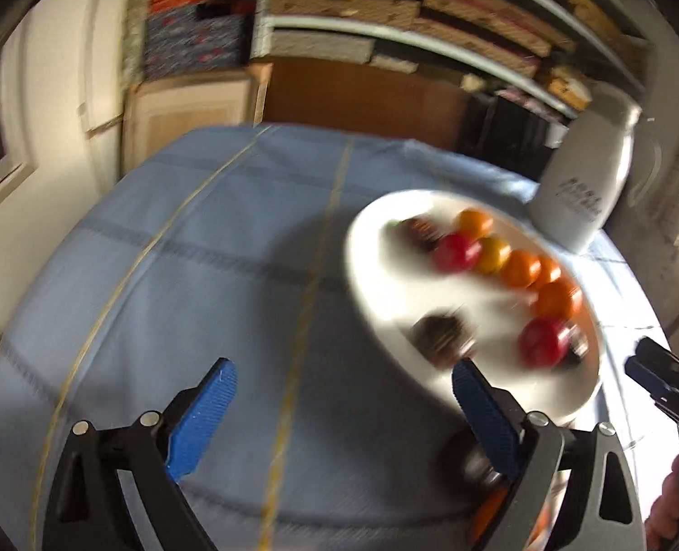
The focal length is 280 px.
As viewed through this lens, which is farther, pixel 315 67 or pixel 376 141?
pixel 315 67

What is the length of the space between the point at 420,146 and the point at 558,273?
1.307ft

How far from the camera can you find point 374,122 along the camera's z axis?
0.983 metres

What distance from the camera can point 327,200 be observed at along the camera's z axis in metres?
0.309

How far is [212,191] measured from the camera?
289mm

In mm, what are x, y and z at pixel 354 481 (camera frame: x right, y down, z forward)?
(8, 110, 120)

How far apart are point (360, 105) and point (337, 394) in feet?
3.534

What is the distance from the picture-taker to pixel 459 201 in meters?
0.294

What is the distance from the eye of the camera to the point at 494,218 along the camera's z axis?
0.949 ft

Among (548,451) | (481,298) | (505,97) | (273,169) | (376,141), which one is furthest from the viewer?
(505,97)

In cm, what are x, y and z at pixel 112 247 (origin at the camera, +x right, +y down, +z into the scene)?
(-22.0, -2.9, 20.4)

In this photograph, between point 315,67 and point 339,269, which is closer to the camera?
point 339,269

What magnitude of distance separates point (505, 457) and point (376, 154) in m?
0.458

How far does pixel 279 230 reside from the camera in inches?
10.12

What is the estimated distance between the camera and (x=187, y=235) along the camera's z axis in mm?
233

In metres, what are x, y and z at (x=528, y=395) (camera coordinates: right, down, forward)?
(0.138, 0.086, 0.156)

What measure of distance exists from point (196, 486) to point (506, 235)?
0.366 metres

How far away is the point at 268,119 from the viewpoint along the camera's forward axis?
3.171 feet

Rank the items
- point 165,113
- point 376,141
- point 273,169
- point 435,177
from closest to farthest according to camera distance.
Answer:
point 273,169 < point 435,177 < point 376,141 < point 165,113

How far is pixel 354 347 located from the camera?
0.181 m

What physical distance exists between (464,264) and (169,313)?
0.774 feet

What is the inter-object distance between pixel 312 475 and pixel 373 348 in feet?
0.303

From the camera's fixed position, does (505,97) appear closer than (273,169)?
No
